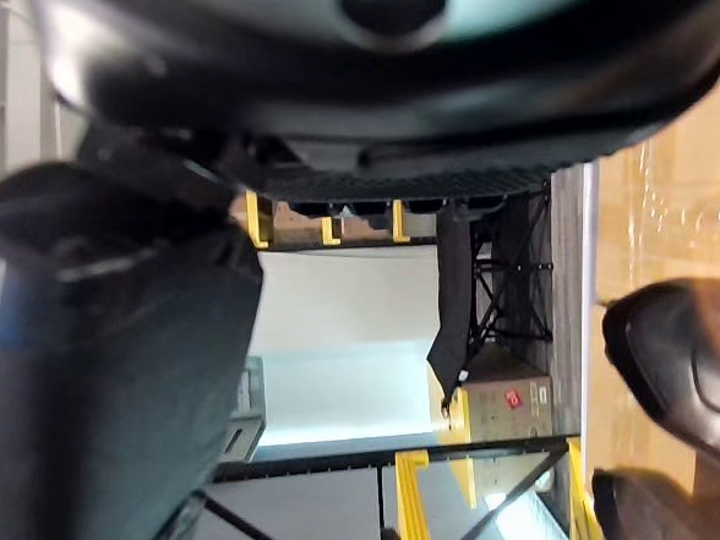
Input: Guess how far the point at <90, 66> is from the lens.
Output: 4.7cm
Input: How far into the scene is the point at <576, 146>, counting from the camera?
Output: 5.6cm
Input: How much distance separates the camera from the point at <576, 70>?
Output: 4.4cm
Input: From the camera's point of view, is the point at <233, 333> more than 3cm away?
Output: yes
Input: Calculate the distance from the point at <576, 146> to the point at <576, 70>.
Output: 1.5cm
